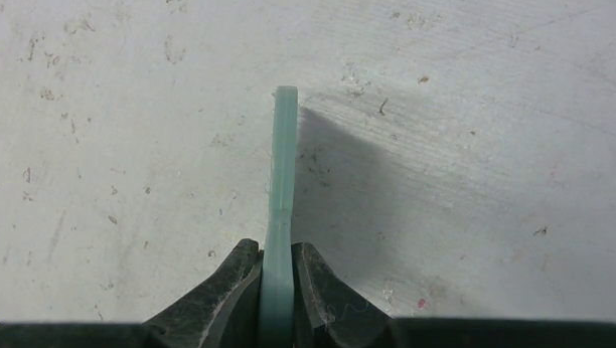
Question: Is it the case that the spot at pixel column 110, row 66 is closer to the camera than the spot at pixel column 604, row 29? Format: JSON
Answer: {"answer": false}

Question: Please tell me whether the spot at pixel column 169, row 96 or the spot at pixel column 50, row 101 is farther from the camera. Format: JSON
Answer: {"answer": "spot at pixel column 50, row 101"}

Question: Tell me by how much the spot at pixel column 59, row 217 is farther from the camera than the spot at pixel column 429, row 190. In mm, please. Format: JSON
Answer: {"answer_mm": 120}

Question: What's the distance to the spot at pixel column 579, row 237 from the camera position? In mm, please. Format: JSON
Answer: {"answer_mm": 226}

